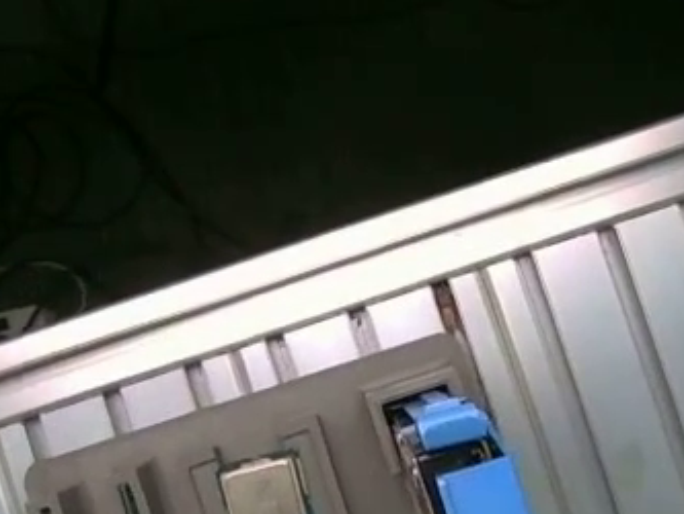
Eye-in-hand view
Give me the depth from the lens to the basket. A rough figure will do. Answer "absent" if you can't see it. absent
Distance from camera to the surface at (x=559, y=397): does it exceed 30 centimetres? Yes
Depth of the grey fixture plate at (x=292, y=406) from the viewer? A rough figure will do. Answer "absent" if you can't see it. 36 centimetres
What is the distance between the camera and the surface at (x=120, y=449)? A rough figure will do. 36 centimetres
